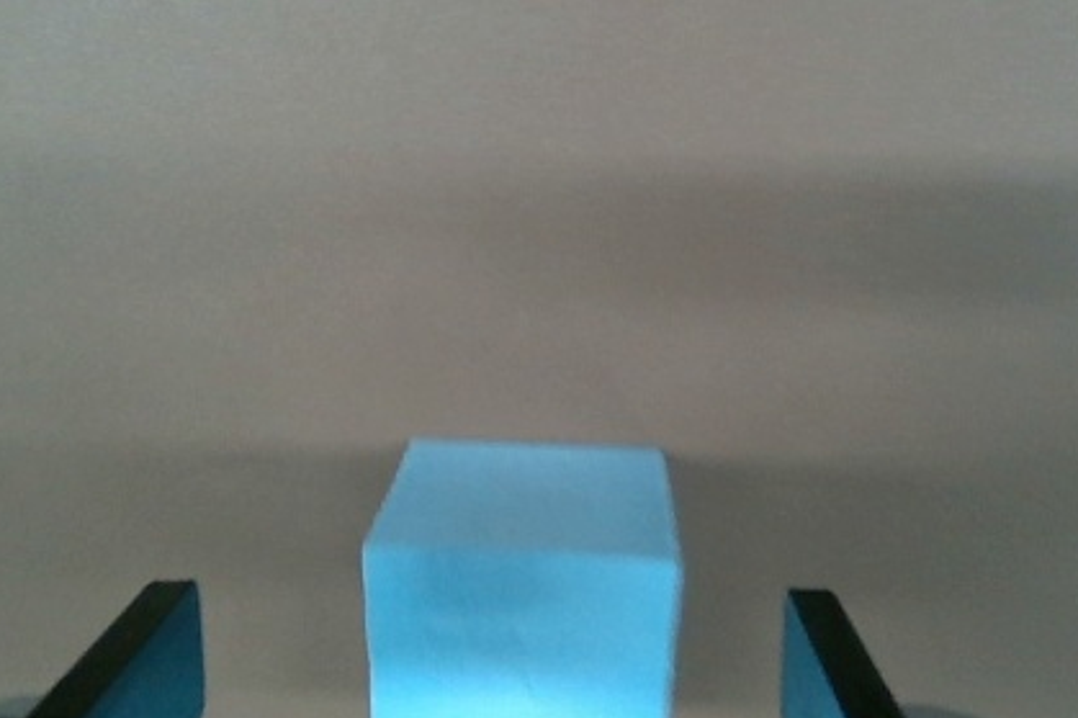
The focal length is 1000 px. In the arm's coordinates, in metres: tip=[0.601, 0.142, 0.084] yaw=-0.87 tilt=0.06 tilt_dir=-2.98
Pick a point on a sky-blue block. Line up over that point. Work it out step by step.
Sky-blue block: pixel (518, 564)
Where the gripper would land: (518, 511)
Gap right in the picture ≈ 0.001 m
Gap up in the picture ≈ -0.007 m
Picture right, in the arm's axes = (cos(yaw), sin(yaw)) = (cos(-0.87), sin(-0.87)) = (0.645, -0.764)
Picture up, in the arm's axes = (-sin(yaw), cos(yaw)) = (0.764, 0.645)
Move = gap right * picture right + gap up * picture up = 0.001 * (0.645, -0.764) + (-0.007) * (0.764, 0.645) = (-0.005, -0.005) m
Goal = tip + move = (0.601, 0.142) + (-0.005, -0.005) = (0.596, 0.137) m
Distance to move = sqrt((-0.005)^2 + (-0.005)^2) = 0.007 m
Lined up already (within 0.02 m)? 0.007 < 0.02, so yes
